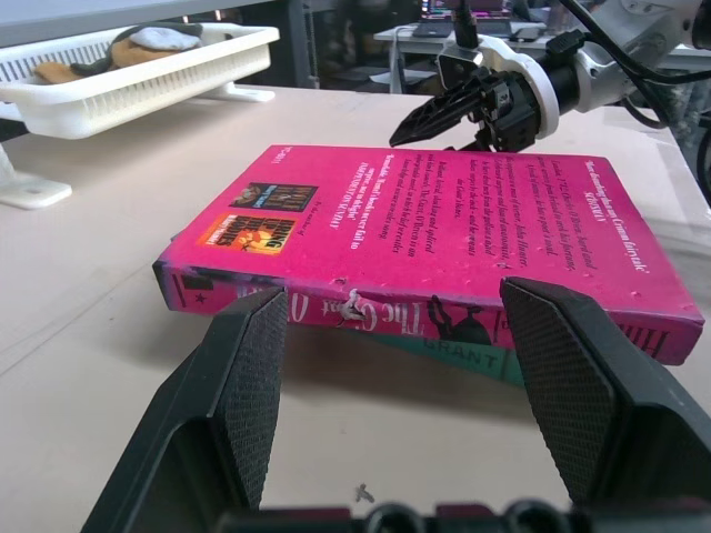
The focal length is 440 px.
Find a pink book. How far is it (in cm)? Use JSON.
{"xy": [446, 232], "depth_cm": 22.3}
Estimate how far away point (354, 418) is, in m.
0.205
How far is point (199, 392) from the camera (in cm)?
6.3
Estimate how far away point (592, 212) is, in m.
0.231
